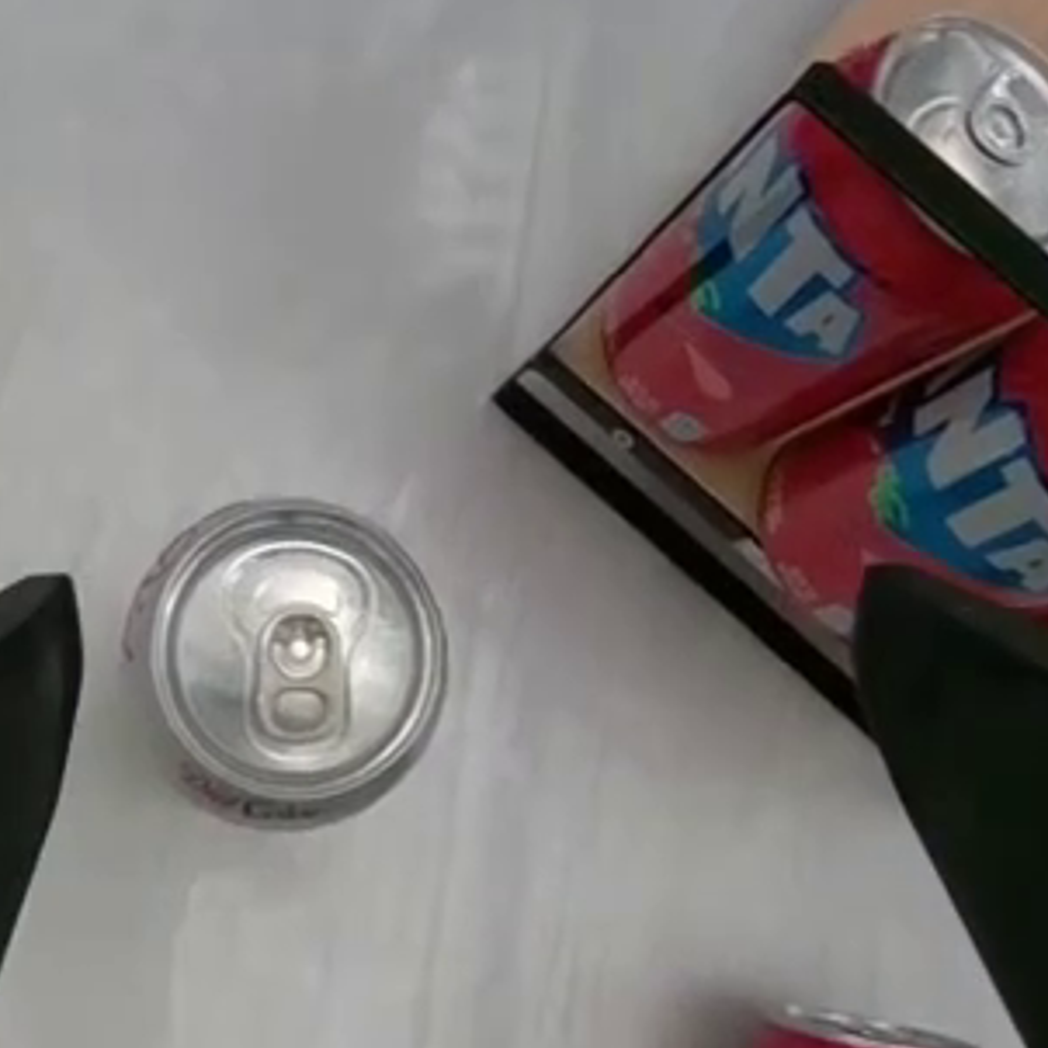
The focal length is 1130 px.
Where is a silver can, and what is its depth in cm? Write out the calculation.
Pixel: (282, 626)
Opposite edges: (228, 506), (357, 810)
Span in the image = sqrt((357 - 228)**2 + (810 - 506)**2) = 330 px
Actual span ~ 6.1 cm
Distance = focal length * actual span / span in the image = 1130 * 6.1 / 330 = 20.9 cm
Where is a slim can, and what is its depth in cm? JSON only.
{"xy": [792, 293], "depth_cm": 23.9}
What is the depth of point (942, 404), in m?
0.245
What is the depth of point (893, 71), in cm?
21.8
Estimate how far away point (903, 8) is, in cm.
39.4
